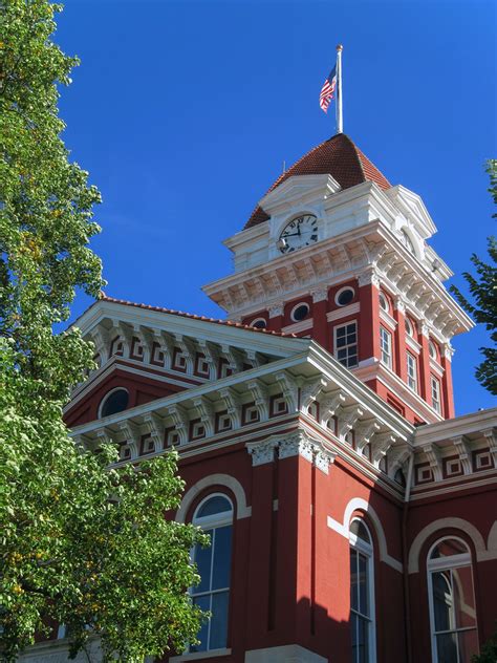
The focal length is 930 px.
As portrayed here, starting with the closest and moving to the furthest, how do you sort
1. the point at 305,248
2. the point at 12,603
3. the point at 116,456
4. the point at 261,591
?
1. the point at 12,603
2. the point at 116,456
3. the point at 261,591
4. the point at 305,248

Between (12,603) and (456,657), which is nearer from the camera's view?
(12,603)

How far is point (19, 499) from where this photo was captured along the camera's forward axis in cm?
1165

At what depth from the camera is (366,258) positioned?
2912cm

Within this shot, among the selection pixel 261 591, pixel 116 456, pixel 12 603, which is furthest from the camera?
pixel 261 591

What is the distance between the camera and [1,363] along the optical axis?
11477mm

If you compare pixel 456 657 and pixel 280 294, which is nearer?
pixel 456 657

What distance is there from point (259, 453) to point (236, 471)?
0.76 m

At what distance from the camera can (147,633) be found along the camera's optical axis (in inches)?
533

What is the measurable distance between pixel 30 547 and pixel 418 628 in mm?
10704

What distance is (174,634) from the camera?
13.8 meters

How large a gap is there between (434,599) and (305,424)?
203 inches

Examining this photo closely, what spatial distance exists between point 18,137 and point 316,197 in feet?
62.8

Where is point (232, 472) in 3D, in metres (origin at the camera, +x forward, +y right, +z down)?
(19.61, -0.34, 2.99)

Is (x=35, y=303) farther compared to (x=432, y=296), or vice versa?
(x=432, y=296)

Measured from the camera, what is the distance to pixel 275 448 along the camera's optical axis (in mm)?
18953

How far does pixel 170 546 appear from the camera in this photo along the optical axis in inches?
558

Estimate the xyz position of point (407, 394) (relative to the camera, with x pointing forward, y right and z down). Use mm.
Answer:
(27656, 4742, 1894)

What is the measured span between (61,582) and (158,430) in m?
8.52

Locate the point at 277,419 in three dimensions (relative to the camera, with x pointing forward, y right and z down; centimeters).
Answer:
(1914, 60, 181)

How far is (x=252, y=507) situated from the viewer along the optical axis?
61.1 ft

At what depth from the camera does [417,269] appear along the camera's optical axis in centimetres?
3023

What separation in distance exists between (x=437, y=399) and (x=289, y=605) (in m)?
15.2
